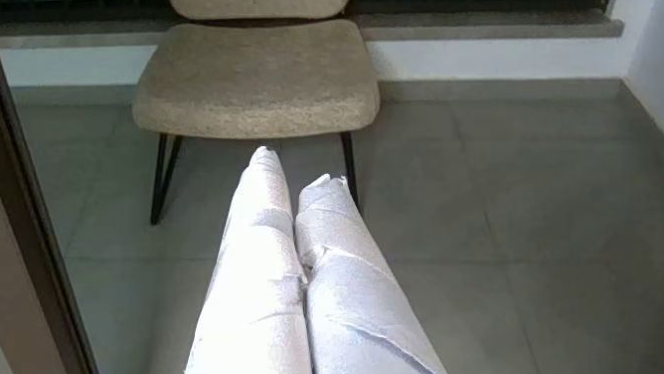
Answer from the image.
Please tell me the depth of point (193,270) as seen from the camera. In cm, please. 163.8 centimetres.
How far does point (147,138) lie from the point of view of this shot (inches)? 81.0 inches.
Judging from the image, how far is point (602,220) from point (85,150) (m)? 1.516 metres.
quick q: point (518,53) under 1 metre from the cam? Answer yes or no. No.
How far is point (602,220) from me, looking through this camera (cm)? 181.1 centimetres.
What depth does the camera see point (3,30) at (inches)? 79.6 inches.
